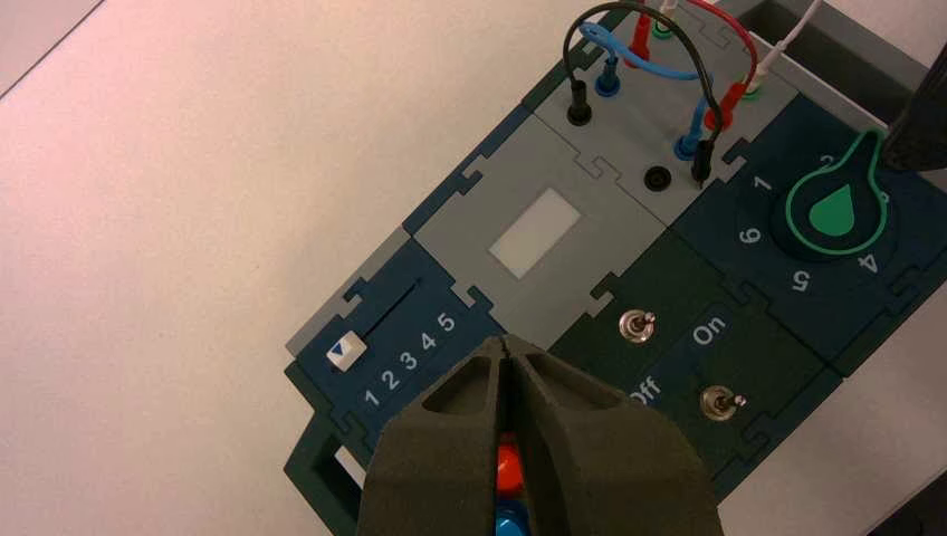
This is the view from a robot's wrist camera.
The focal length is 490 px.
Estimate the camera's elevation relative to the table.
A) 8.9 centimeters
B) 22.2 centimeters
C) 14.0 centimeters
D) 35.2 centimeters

D)

